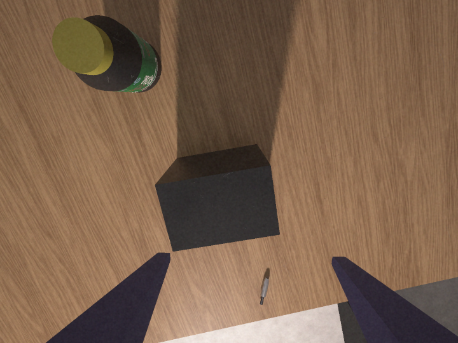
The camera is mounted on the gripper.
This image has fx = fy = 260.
Is the gap between the fingertips and the block smaller than 20 millimetres? True or false? -> False
In this wrist-cam shot, is the bottle on the left or the right side of the fingers? -> Left
For alignment with the plug, is a rightward move of the end effector required? True or false? -> True
Tell me whether the jaws would still fall short of the bottle once pushed 50 millimetres along their axis. True or false? -> False
